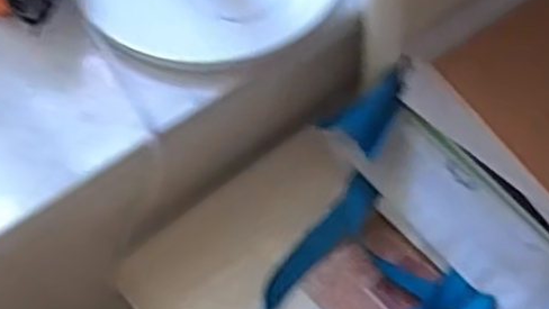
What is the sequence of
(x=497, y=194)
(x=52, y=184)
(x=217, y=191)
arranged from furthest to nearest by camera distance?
1. (x=217, y=191)
2. (x=497, y=194)
3. (x=52, y=184)

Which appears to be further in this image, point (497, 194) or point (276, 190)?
point (276, 190)

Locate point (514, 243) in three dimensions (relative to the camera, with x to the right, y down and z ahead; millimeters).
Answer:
(201, 75, 642)

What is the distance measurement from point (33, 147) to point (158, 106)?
92mm

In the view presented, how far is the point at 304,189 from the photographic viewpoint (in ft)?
2.482

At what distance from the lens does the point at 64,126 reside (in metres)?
0.606

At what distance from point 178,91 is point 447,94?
0.745ft

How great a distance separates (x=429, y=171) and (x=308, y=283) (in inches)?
5.56

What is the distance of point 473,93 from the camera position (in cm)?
68.5

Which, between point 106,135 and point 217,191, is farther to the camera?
point 217,191

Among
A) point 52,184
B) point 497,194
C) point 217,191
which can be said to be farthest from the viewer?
point 217,191

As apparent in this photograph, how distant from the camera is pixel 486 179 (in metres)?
0.657

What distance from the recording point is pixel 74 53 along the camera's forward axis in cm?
63.2

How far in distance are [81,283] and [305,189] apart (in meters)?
0.213

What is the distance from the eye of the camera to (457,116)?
66.6 centimetres

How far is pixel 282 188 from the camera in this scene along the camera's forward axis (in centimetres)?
75.3

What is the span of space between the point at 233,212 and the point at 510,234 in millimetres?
256

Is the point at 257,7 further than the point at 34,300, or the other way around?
the point at 34,300

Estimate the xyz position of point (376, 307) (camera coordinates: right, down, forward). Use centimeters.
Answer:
(8.6, 12.9, 66.2)

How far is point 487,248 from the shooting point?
0.651m

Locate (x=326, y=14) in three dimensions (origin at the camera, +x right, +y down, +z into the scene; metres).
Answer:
(0.042, -0.111, 0.625)

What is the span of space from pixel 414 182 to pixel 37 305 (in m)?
0.337

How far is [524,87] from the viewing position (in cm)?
68.9
